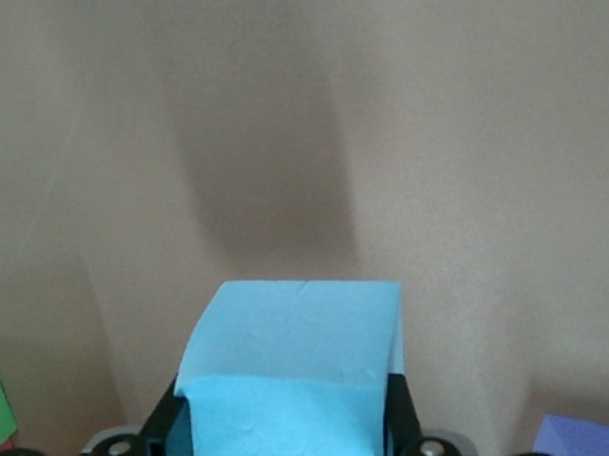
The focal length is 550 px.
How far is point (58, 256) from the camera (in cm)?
28.5
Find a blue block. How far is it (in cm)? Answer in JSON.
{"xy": [286, 364], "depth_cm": 13.6}
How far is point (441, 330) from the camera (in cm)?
28.1
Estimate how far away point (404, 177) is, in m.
0.263
